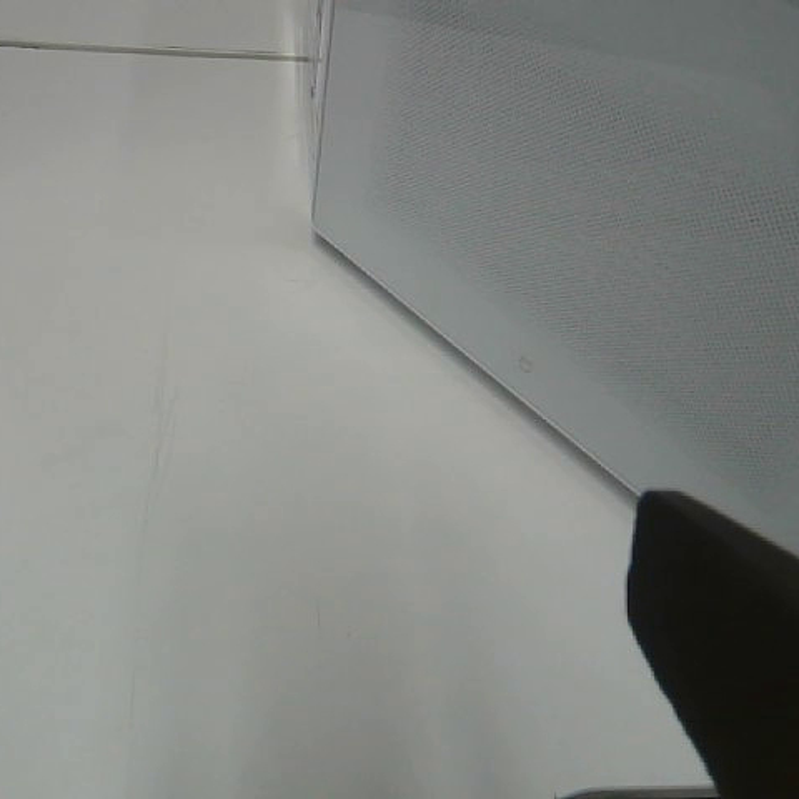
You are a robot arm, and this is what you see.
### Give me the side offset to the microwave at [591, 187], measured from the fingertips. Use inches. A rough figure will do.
Roughly 5 inches right.

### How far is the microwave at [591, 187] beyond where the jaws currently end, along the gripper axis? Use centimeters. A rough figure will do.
Roughly 25 centimeters ahead of the tips.

